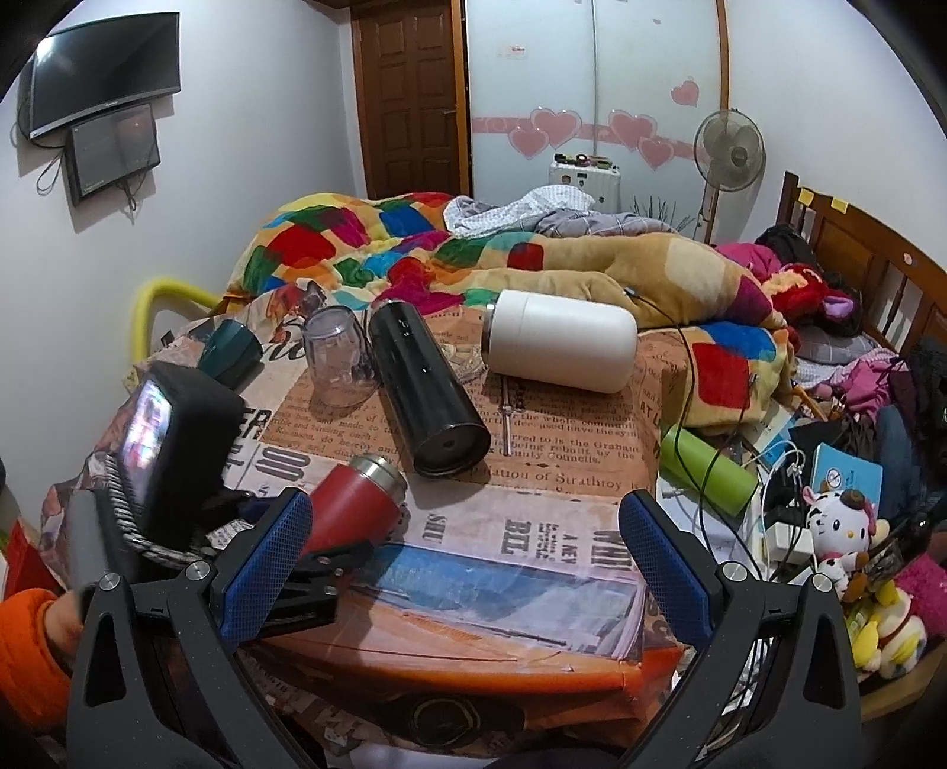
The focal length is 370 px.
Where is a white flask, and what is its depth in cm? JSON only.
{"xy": [563, 349], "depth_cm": 30.9}
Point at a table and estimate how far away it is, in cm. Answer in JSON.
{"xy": [532, 591], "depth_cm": 21.9}
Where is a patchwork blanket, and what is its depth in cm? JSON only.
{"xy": [367, 236], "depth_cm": 92.3}
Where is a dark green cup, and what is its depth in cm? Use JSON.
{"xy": [231, 354], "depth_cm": 37.2}
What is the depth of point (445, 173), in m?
2.413
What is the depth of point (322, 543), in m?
0.200
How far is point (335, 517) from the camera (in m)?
0.210
